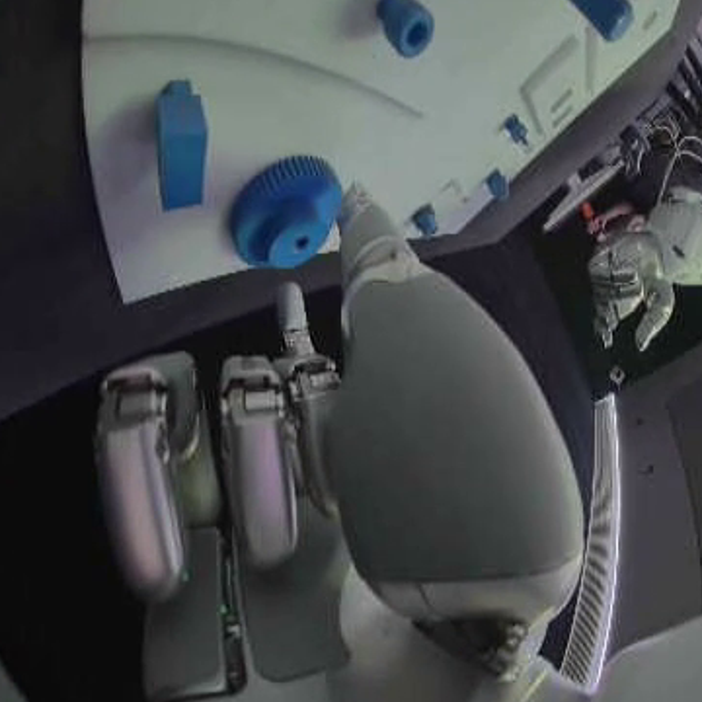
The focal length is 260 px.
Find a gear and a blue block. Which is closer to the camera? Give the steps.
Gear: at (285, 213), depth ≈ 11.5 cm
Blue block: at (184, 143), depth ≈ 5.0 cm
Depths: 5.0 < 11.5
Answer: blue block
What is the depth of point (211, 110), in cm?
6.8
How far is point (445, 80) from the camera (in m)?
0.108
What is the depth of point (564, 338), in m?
1.871
